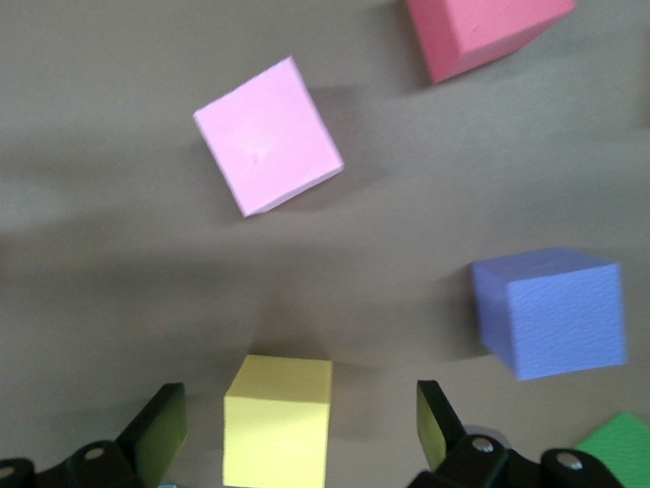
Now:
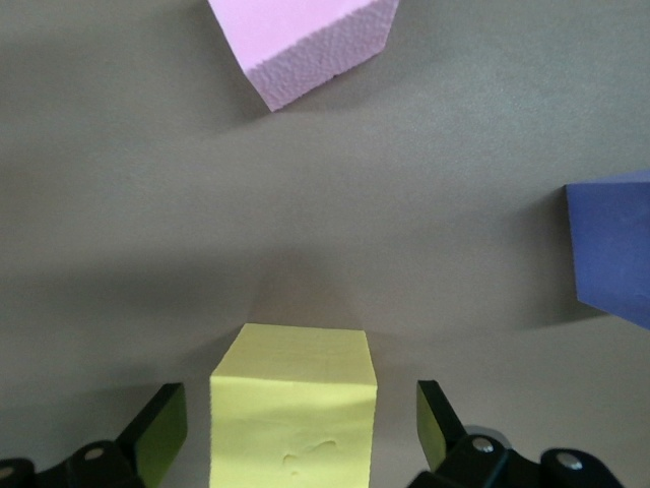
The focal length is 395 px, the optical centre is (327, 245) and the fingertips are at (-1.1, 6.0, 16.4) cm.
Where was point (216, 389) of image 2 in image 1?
[228, 405]
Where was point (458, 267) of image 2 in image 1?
[398, 317]
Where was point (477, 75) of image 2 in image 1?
[406, 188]
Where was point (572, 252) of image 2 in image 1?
[475, 309]
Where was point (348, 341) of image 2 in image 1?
[318, 369]
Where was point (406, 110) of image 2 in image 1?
[358, 211]
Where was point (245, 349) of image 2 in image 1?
[247, 375]
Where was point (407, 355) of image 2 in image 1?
[362, 378]
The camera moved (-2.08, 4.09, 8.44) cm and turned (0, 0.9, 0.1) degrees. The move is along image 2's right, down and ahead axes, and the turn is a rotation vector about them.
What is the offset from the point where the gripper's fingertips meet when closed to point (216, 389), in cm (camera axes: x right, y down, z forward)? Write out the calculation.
Same point in image 1: (228, 405)
Lens distortion: small
Without the rotation = (228, 405) rotated by (0, -0.9, -0.1) degrees = (222, 406)
Parallax in y = 406 - 389 = 17 px
Pixels from centre = 406 - 245 = 161 px
Depth = (focal length * move down - pixels from centre * move ahead) / parallax = (395 * 4.09 - 161 * 8.44) / 17 = (1615.55 - 1358.84) / 17 = 256.71 / 17 = 15.1 cm
Right of the camera = (x - centre x) * depth / focal length = (216 - 327) * 15.1 / 395 = -4.2 cm
Down from the camera = (y - centre y) * depth / focal length = (389 - 245) * 15.1 / 395 = 5.5 cm
From the fingertips = (right, down, depth) - fingertips = (-4.2, 5.5, 15.1) - (-1.1, 6.0, 16.4) = (-3.1, -0.5, -1.3) cm
Between the fingers? maybe
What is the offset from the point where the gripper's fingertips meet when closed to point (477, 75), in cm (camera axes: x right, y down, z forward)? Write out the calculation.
Same point in image 1: (406, 188)
Lens distortion: small
Without the rotation = (406, 188) rotated by (0, -0.9, -0.1) degrees = (399, 188)
Parallax in y = 188 - 75 = 113 px
Pixels from centre = 188 - 245 = -57 px
Depth = (focal length * move down - pixels from centre * move ahead) / parallax = (395 * 4.09 - (-57) * 8.44) / 113 = (1615.55 - (-481.08)) / 113 = 2096.63 / 113 = 18.6 cm
Right of the camera ~ 7.2 cm
Down from the camera ~ -8.1 cm
From the fingertips = (right, down, depth) - fingertips = (7.2, -8.1, 18.6) - (-1.1, 6.0, 16.4) = (8.3, -14.1, 2.2) cm
Between the fingers? no
